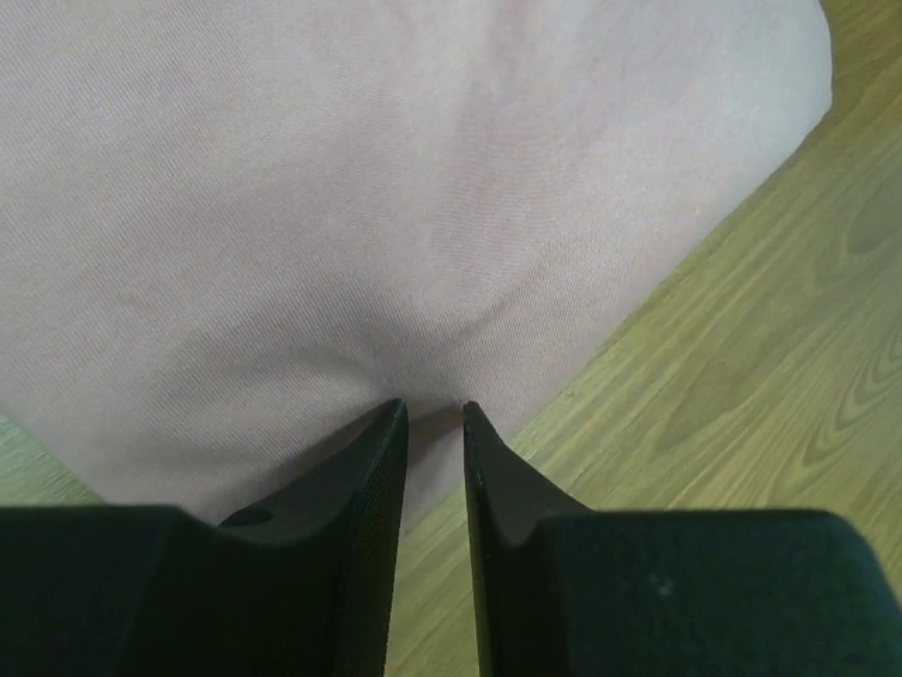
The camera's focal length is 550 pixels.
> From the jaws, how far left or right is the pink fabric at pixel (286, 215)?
Approximately 1.2 in to the left.
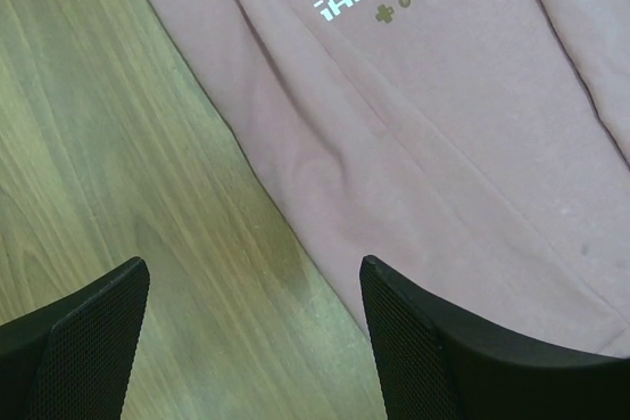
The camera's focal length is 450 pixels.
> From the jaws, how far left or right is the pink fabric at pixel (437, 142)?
Approximately 4.2 in to the right.
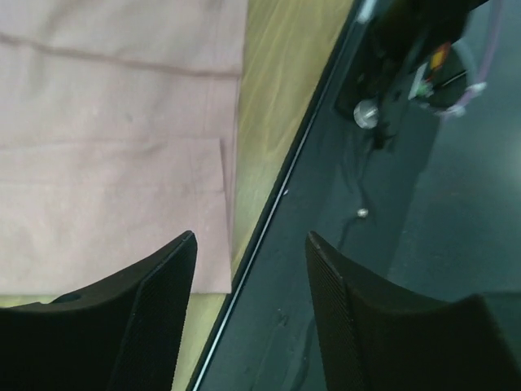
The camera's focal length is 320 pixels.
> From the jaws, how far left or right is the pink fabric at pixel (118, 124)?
Approximately 4.5 in to the left.
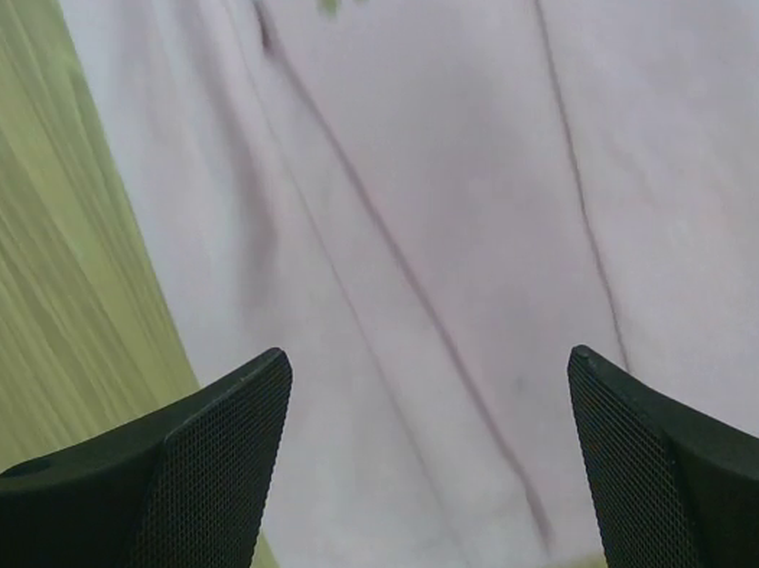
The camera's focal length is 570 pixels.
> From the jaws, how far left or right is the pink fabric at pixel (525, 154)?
Approximately 1.6 in to the right.
